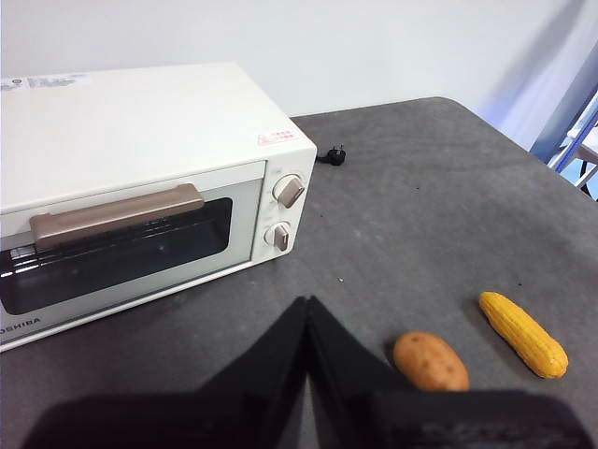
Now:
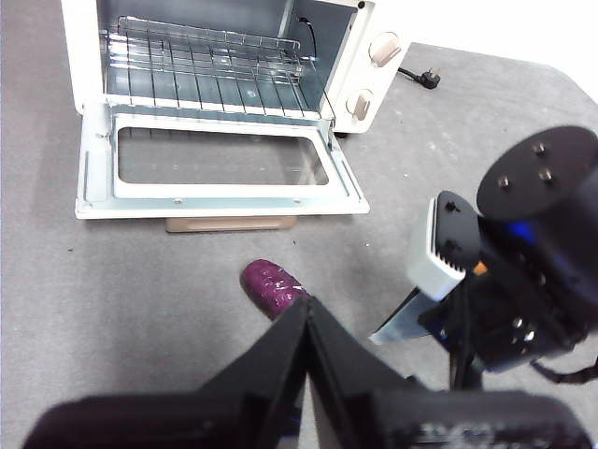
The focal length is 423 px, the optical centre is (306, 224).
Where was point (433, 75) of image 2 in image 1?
[338, 152]
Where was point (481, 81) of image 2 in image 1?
[383, 139]
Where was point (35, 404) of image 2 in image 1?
out of view
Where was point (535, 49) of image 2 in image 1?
[422, 87]
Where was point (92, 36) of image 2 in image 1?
out of view
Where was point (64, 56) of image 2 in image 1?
out of view
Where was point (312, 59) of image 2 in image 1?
hidden
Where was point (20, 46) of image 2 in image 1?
out of view
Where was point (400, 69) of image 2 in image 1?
hidden
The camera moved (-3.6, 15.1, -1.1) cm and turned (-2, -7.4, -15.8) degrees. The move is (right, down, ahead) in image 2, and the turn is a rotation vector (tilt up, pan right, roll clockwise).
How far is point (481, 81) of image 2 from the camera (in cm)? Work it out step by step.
Same point in image 1: (383, 139)
Lens distortion: small
Without the rotation = (383, 139) rotated by (2, 7.4, 15.8) degrees = (465, 153)
Disparity in y = 153 - 81 = 72 px
Pixels from centre = 153 - 224 = -71 px
Depth = (focal length * move down - pixels from centre * move ahead) / disparity = (423 * 15.1 - (-71) * (-1.1)) / 72 = (6387.3 - 78.1) / 72 = 6309.2 / 72 = 87.6 cm
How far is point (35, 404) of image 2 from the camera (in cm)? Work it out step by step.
Same point in image 1: out of view, so can't triangulate
Depth ≈ 30.9 cm
